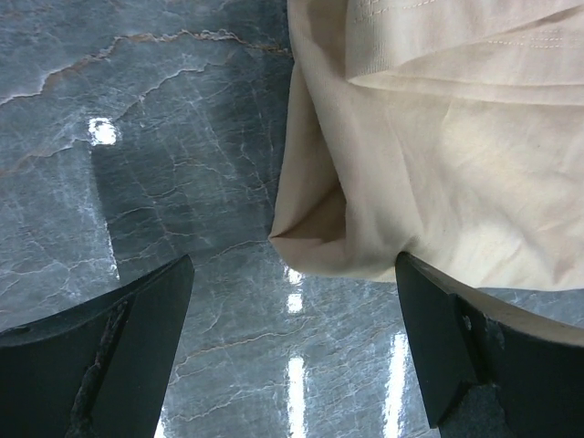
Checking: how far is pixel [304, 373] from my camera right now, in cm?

19.3 centimetres

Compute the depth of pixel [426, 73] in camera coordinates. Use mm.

141 millimetres

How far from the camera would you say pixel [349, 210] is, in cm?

12.8 centimetres

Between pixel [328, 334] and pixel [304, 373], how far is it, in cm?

2.6 centimetres

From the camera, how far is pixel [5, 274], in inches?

5.4 inches

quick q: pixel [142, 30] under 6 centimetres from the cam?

Nope

